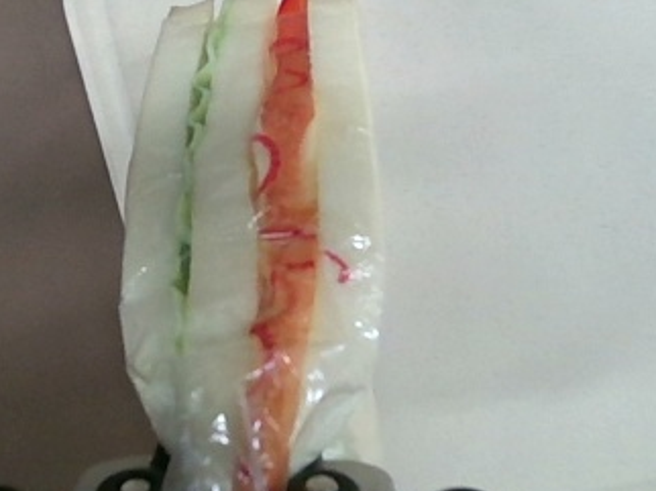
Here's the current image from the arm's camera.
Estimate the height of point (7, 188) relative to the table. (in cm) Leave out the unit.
0.0
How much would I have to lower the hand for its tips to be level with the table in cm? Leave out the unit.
12.5
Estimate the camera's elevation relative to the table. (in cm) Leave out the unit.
27.4
